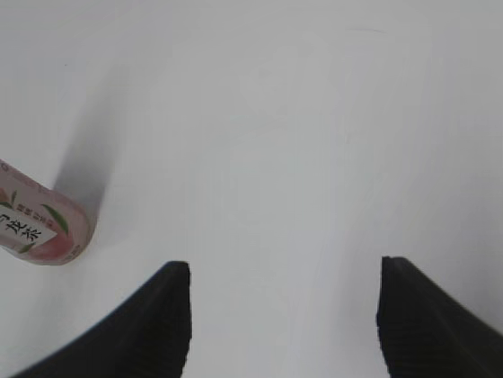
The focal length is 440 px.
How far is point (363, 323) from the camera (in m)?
0.319
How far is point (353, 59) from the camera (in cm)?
40.8
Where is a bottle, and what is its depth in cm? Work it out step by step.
Location: (45, 229)
Edge pixels: (13, 255), (50, 190)
Apparent span = √((50 − 13)² + (255 − 190)²) = 75 px
True span ≈ 5.6 cm
Depth = focal length × true span ÷ apparent span = 440 × 5.6 ÷ 75 = 32.9 cm
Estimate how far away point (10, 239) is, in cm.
32.4
